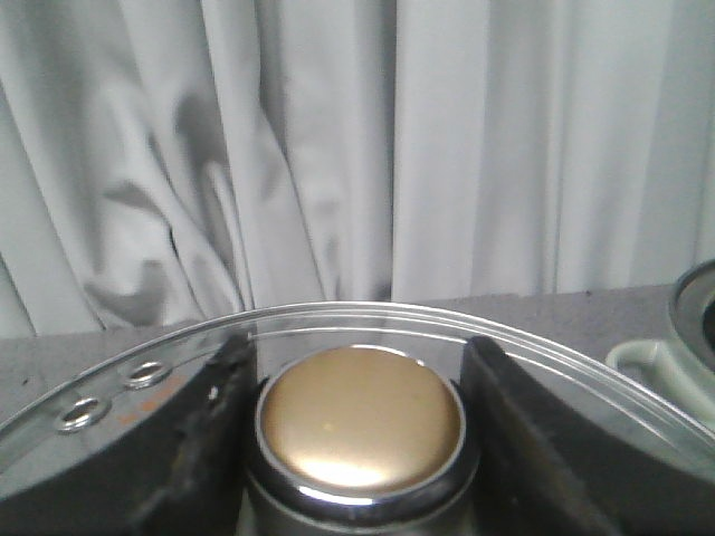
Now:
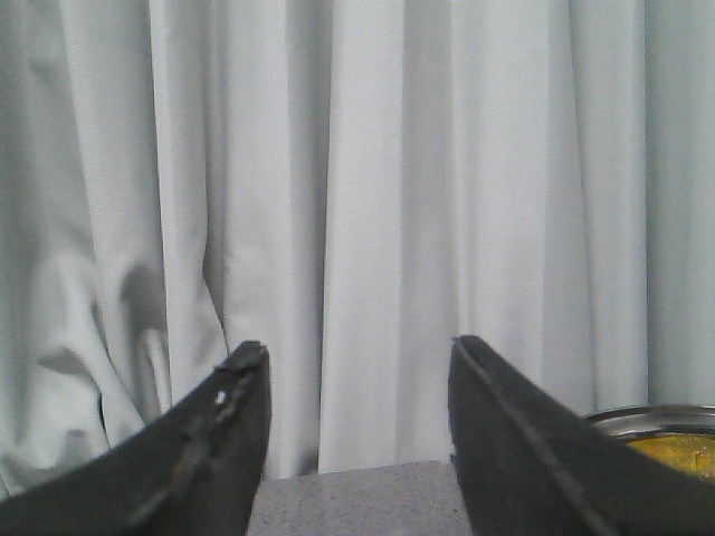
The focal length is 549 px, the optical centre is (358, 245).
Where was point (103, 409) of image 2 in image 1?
[175, 241]
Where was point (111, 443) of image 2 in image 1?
[186, 275]
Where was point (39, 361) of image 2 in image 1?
[104, 194]
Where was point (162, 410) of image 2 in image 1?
[234, 244]
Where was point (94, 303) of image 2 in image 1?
[150, 135]
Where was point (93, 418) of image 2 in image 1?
[166, 249]
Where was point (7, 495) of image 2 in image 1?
[97, 325]
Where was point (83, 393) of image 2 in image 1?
[153, 226]
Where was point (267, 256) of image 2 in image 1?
[330, 78]
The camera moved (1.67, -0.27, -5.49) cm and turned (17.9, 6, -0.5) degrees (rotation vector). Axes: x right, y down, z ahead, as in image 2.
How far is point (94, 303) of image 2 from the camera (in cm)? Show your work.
Match in image 1: (150, 135)
Lens distortion: small
With the camera's turn undone = (150, 135) rotated by (-17.9, -6, 0.5) degrees = (85, 305)
Shift in x = 85 − 94 = -9 px, too small to triangulate
Estimated depth ≈ 61.5 cm
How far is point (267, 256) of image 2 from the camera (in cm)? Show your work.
Match in image 1: (330, 78)
Lens distortion: small
With the camera's turn undone = (330, 78) rotated by (-17.9, -6, 0.5) degrees = (275, 253)
Shift in x = 275 − 267 = 8 px, too small to triangulate
Estimated depth ≈ 60.1 cm
